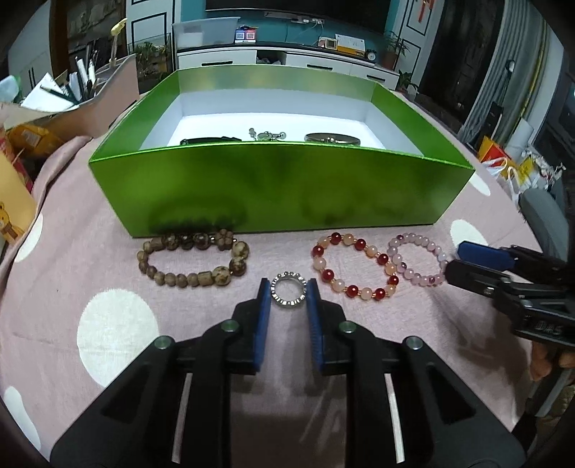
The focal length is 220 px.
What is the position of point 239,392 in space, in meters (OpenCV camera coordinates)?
(-0.026, 0.088, 0.092)

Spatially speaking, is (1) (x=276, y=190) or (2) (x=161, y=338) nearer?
(2) (x=161, y=338)

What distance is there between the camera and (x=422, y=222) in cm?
17.9

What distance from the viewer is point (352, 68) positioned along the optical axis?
152.2 cm

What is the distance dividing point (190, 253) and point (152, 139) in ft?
0.399

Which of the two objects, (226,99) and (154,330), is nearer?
(154,330)

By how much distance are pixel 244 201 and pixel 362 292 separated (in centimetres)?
9.4

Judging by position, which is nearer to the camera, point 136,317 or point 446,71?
point 136,317

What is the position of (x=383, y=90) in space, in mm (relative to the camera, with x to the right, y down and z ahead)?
(130, -186, 238)

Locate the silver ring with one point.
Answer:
[288,294]

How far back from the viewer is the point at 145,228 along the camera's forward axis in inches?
5.22

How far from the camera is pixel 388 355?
0.066 m

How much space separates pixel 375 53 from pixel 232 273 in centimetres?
244.1

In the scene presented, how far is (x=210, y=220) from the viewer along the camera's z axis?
0.451 ft

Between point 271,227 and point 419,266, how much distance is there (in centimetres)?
12.3

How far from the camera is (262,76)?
0.231 m

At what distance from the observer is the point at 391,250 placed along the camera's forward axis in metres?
0.159

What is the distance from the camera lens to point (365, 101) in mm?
271
